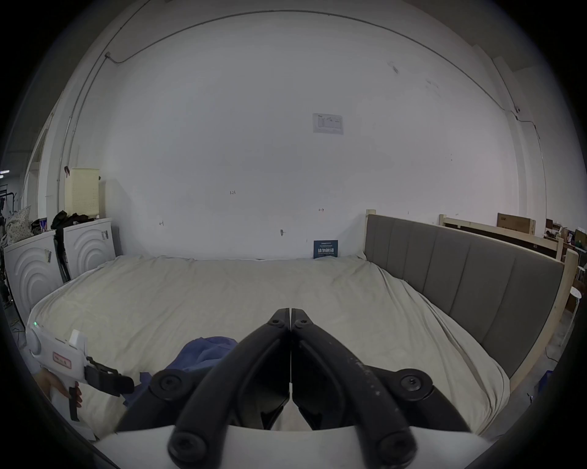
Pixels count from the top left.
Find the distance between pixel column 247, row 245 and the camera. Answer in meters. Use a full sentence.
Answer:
In camera coordinates, pixel column 247, row 245 has a depth of 1.203 m.
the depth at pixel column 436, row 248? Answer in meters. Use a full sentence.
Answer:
The range from the camera to pixel column 436, row 248 is 0.483 m.
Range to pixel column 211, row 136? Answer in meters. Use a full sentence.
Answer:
From the lens, pixel column 211, row 136 is about 1.040 m away.
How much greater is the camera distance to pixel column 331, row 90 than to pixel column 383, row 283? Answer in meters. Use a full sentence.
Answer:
The camera's distance to pixel column 331, row 90 is greater than its distance to pixel column 383, row 283 by 0.325 m.
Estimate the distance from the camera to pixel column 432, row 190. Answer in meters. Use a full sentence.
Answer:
The depth of pixel column 432, row 190 is 1.206 m.
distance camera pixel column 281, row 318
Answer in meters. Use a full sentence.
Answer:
By my estimate, pixel column 281, row 318 is 0.095 m from the camera.
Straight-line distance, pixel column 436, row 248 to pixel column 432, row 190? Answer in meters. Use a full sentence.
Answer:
distance from pixel column 436, row 248 to pixel column 432, row 190 is roughly 1.127 m
